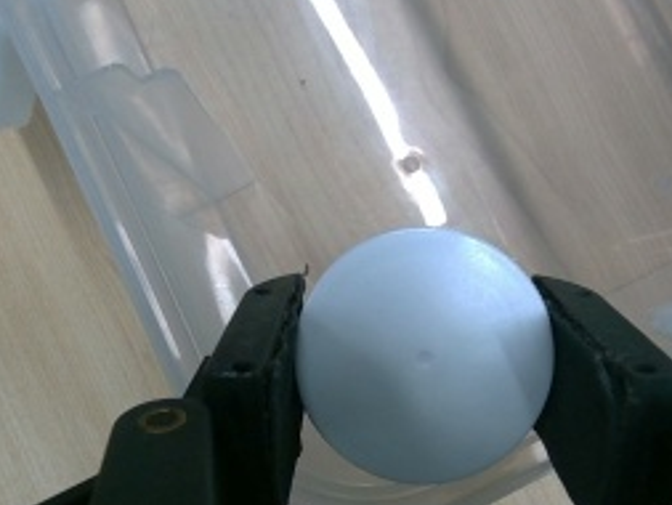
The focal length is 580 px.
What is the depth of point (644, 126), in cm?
21.1
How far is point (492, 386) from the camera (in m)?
0.085
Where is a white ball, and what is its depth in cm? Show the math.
Pixel: (423, 344)
Endpoints: (298, 356), (551, 356)
Size in pixels = 551 - 298 = 253 px
True size: about 3.8 cm
Depth = focal length * true size / size in pixels = 580 * 3.8 / 253 = 8.7 cm
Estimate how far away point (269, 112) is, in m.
0.209
